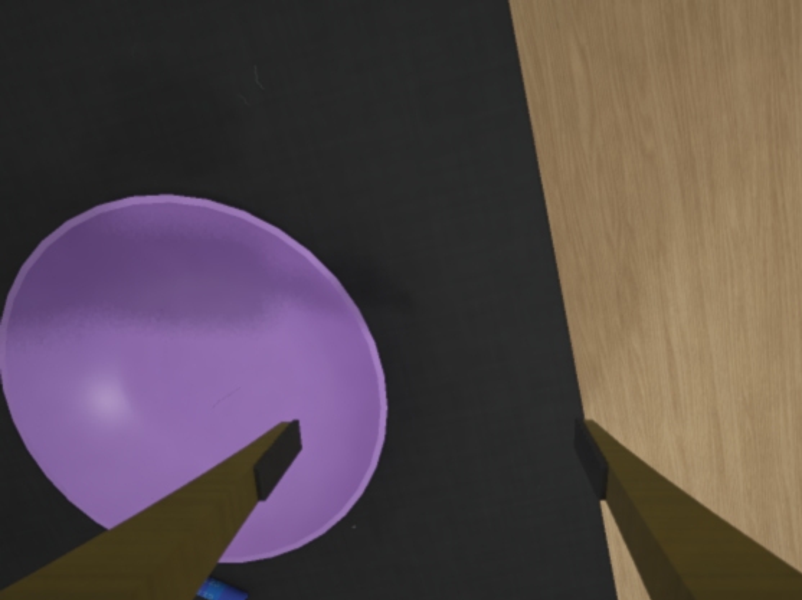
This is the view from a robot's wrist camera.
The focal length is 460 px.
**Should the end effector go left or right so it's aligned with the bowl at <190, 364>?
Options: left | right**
left

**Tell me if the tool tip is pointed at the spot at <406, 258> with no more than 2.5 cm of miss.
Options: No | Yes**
No

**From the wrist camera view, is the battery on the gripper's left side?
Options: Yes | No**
Yes

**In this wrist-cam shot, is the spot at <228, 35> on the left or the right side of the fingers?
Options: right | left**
left

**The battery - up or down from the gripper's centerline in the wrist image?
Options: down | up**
down

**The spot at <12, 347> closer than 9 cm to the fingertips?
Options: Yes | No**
No

